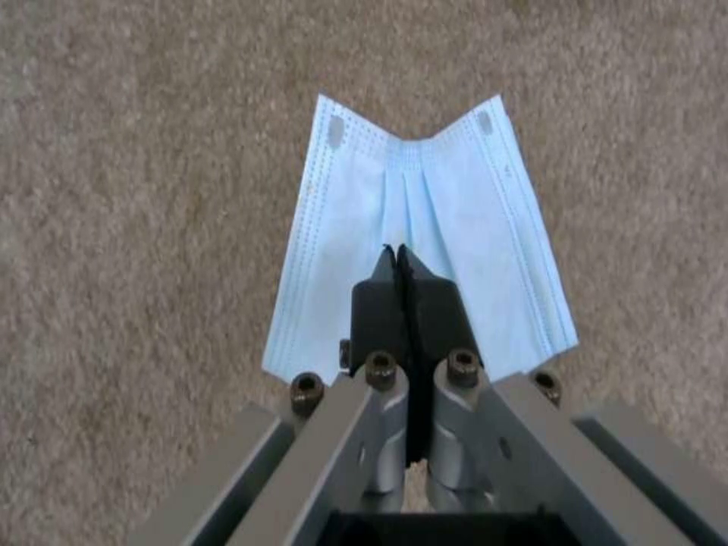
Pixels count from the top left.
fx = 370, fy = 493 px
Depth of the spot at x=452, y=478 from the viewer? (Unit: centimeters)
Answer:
9.6 cm, roughly.
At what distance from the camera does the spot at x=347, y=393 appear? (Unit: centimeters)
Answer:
It's roughly 8.2 cm from the lens.
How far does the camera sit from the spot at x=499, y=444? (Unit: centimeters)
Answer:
Looks like 7.9 cm.
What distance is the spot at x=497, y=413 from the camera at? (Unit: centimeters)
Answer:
That's 8.0 cm.
